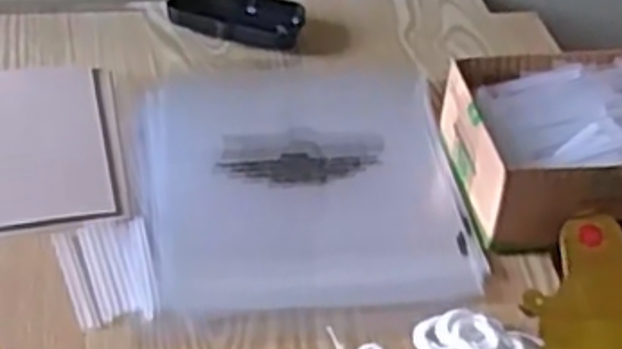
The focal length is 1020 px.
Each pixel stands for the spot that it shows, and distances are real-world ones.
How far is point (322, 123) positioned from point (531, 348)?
0.237m

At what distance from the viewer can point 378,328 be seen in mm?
625

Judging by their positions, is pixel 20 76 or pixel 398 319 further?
pixel 20 76

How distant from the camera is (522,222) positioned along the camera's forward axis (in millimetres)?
654

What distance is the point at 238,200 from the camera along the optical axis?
0.701 metres

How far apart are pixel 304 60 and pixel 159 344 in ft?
1.039

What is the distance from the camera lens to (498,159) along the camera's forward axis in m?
0.651

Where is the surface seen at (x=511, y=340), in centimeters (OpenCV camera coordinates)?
(11.8, 9.8, 61.0)

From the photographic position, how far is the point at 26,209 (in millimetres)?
686

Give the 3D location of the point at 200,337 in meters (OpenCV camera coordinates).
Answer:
(-0.066, 0.097, 0.612)

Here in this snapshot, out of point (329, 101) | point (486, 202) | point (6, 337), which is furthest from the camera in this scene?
point (329, 101)

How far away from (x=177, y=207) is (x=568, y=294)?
25.9cm

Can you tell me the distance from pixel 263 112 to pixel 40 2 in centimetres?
23.2

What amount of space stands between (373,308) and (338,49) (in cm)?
28.5

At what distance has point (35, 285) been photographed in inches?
24.83

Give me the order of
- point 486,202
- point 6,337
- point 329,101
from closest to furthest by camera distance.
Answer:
point 6,337 → point 486,202 → point 329,101

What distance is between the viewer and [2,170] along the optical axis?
0.714 meters

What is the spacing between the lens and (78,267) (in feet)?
2.115

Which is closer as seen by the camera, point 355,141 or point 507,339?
point 507,339

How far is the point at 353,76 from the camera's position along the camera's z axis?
81.8 centimetres

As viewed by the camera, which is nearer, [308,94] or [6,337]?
[6,337]

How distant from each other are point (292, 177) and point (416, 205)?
89 mm

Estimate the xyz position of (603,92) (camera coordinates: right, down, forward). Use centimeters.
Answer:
(19.9, -5.6, 69.7)
